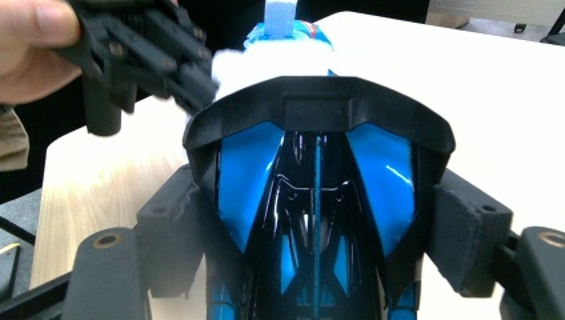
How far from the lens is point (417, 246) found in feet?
0.24

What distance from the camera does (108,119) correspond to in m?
0.21

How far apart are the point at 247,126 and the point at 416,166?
41 mm

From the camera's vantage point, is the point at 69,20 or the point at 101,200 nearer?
the point at 69,20

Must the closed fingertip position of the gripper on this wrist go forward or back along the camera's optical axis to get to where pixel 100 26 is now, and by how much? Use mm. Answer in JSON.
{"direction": "forward", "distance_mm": 24}

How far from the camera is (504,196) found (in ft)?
0.70

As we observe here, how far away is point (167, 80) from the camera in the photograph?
0.14 meters

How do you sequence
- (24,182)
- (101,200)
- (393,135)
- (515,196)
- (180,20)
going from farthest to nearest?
(24,182) → (101,200) → (515,196) → (180,20) → (393,135)

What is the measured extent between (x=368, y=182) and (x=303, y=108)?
0.079ft

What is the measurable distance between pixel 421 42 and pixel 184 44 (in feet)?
1.28

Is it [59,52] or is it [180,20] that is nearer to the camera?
[59,52]

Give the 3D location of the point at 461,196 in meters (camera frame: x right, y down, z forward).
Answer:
(0.042, 0.009, 0.068)

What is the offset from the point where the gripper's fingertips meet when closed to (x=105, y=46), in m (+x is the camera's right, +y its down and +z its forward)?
(-0.090, -0.059, 0.020)

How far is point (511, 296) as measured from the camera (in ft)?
0.20

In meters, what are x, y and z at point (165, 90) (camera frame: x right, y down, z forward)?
(-0.058, -0.035, 0.144)

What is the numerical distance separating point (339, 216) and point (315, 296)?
23mm

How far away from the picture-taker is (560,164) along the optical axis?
8.83 inches

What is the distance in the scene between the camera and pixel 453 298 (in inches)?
6.80

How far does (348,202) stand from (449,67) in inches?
14.46

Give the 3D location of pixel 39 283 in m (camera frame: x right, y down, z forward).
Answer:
(-0.210, 0.107, 0.249)

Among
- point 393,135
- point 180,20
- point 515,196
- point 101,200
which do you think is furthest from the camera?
point 101,200

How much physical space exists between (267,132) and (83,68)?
131 millimetres

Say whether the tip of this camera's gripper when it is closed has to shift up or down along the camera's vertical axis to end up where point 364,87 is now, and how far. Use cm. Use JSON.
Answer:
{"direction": "up", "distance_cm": 2.3}

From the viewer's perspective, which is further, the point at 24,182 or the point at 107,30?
the point at 24,182

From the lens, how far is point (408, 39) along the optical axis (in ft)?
1.46

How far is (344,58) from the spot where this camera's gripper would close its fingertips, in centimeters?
38.0

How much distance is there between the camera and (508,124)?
26.7 centimetres
